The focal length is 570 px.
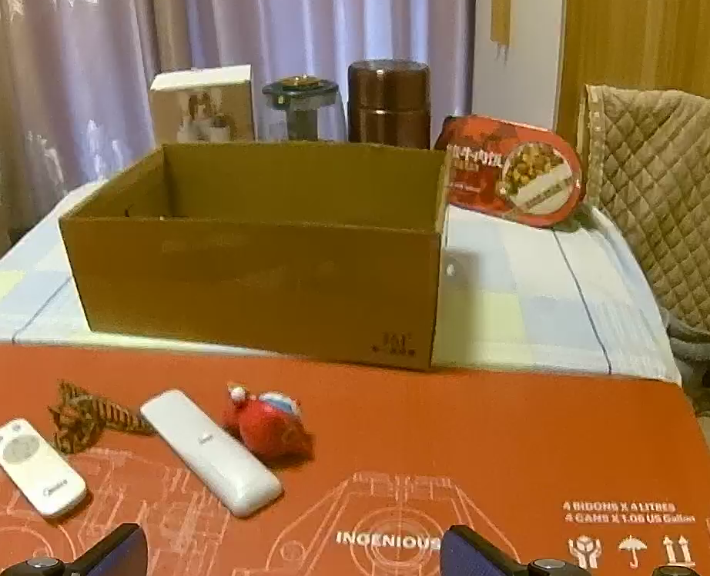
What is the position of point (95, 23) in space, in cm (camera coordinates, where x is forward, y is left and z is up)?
(148.5, 73.9, 83.7)

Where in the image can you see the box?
(258, 280)

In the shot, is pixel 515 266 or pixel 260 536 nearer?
pixel 260 536

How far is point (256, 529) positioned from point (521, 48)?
94.3cm

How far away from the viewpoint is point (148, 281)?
0.482m

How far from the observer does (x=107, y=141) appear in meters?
1.684

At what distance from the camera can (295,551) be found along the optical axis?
32.6 cm

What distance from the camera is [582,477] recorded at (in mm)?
378

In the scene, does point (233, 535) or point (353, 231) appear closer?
point (233, 535)

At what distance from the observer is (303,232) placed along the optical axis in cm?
43.1

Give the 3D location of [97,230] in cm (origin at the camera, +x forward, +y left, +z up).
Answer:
(46.2, 21.9, 5.6)

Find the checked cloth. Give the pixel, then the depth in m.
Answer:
[527, 295], 0.590 m

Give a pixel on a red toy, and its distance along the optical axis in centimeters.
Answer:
[269, 426], 37.3 centimeters

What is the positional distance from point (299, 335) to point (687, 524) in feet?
1.132

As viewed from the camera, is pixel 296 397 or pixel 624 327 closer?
pixel 296 397

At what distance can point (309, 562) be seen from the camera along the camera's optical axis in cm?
31.9

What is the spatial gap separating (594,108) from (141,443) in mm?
705

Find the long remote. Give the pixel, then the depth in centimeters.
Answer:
[212,453], 37.7 centimeters

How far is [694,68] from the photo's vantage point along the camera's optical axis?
72.6 cm

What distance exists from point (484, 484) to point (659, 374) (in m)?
0.230

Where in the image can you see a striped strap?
[85,422]

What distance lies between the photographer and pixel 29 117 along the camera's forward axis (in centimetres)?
162.3
